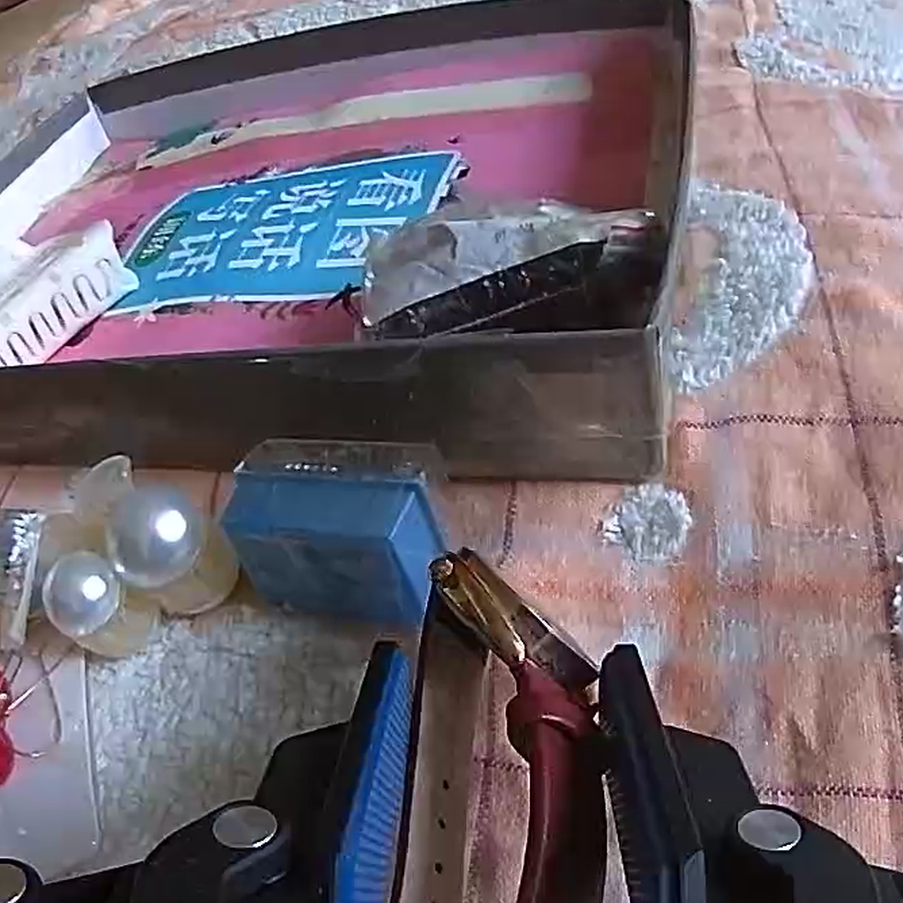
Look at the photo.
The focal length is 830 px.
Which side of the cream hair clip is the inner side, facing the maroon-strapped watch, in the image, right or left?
Right.
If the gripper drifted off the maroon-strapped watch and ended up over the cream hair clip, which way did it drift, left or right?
Left.
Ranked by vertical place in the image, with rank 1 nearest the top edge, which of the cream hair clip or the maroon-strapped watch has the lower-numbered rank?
The cream hair clip.
